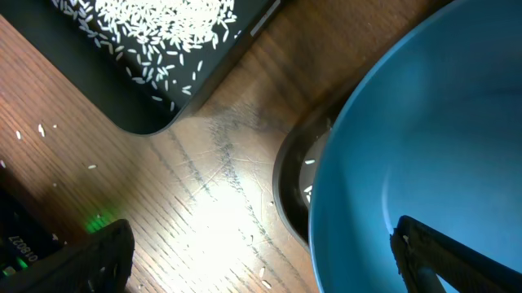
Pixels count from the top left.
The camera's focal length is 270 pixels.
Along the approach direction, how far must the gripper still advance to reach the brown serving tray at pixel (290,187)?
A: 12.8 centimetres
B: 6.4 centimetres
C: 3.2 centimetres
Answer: B
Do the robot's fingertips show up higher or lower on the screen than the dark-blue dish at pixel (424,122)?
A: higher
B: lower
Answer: B
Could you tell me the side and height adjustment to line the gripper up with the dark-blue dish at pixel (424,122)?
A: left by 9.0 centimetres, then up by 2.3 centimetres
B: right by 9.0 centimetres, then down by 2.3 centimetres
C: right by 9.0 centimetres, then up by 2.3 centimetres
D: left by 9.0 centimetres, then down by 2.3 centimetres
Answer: C
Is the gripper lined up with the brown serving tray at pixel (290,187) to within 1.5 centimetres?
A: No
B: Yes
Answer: A
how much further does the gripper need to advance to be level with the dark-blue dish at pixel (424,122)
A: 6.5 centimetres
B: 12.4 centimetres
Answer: A
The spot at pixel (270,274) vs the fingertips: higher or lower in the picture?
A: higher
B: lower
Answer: B
